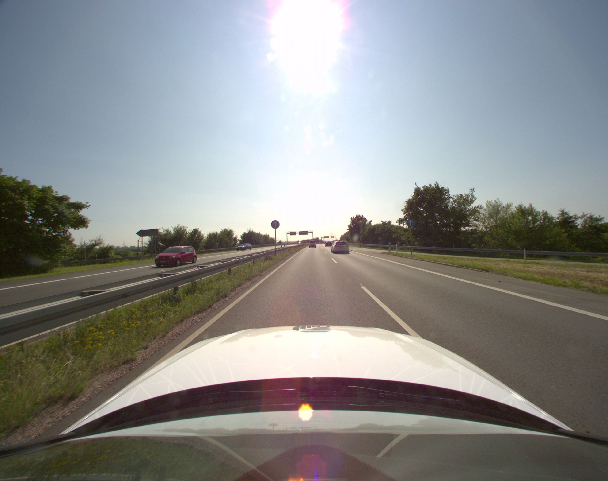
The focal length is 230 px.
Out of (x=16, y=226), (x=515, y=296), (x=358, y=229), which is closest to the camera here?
(x=515, y=296)

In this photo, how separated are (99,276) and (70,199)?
27.3 feet

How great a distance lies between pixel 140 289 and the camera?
14.6 feet

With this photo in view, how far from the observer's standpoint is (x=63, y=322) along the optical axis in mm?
3026

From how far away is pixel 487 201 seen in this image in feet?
127

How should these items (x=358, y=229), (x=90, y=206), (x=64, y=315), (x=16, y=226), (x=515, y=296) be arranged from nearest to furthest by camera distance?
(x=64, y=315)
(x=515, y=296)
(x=16, y=226)
(x=90, y=206)
(x=358, y=229)

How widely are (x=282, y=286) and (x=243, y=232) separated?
72.8m

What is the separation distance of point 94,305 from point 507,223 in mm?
34792

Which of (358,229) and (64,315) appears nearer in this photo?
(64,315)

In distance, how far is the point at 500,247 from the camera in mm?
26578

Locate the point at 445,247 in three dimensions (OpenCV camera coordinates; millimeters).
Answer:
(18390, 1071, 30509)

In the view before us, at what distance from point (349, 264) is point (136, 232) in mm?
23754

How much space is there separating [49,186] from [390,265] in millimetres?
25234

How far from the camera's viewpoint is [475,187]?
91.5 feet

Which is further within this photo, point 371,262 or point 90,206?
point 90,206

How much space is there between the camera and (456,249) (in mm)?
26850

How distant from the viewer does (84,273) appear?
13.6 m

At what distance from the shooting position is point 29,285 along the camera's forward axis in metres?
9.83

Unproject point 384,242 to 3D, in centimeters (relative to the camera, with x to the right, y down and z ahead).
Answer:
(1478, 67, 4412)

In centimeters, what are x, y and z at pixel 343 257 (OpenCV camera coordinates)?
(303, 156, 1954)

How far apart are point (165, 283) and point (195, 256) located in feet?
51.5

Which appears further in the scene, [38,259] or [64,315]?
[38,259]

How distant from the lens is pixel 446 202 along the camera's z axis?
3005 centimetres
